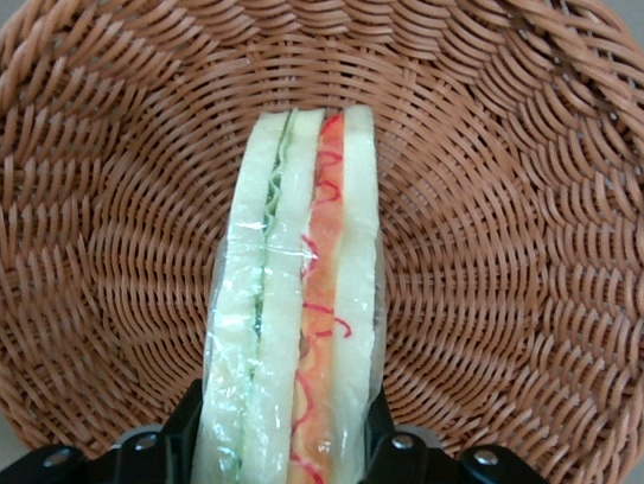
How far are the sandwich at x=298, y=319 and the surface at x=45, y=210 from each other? about 14.0 cm
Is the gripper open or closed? The gripper is open, with its jaws apart on either side of the sandwich.
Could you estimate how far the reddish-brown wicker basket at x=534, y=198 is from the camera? about 20.0 cm
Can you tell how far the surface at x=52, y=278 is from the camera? about 21.6 cm
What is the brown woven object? A wicker basket
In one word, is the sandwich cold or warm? I can't tell its temperature from the photo.
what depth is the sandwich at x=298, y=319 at about 13.4 cm
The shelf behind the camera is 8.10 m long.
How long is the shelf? 8.10 m
